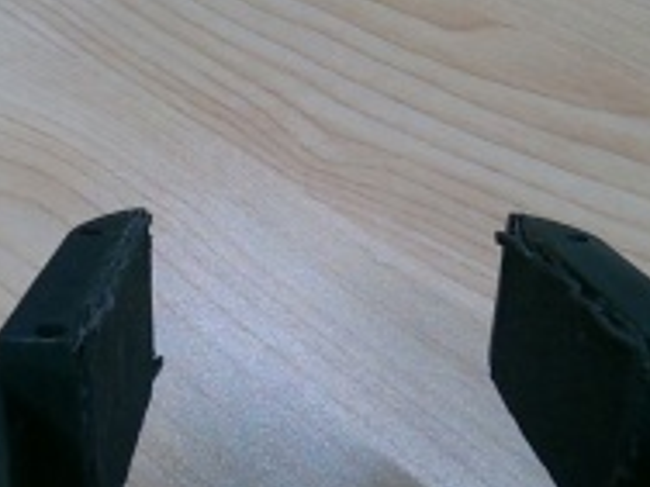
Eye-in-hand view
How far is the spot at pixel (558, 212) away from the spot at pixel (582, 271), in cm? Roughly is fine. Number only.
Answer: 8
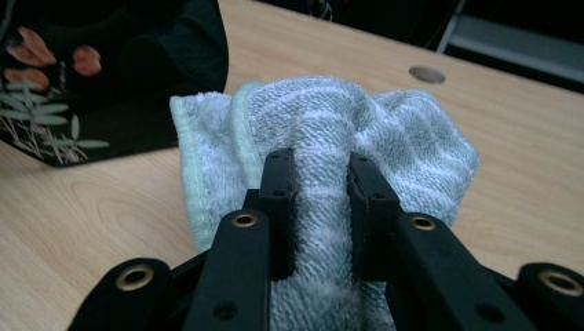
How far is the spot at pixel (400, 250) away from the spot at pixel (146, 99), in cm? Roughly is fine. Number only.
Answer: 21
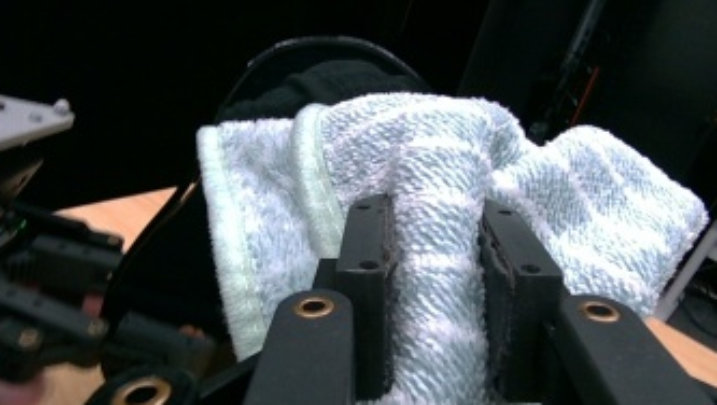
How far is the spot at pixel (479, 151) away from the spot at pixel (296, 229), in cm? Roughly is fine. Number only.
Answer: 4
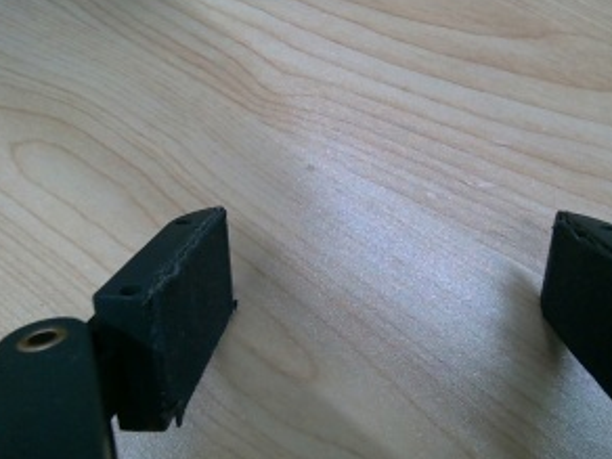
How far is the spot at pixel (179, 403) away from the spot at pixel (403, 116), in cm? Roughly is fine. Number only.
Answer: 9
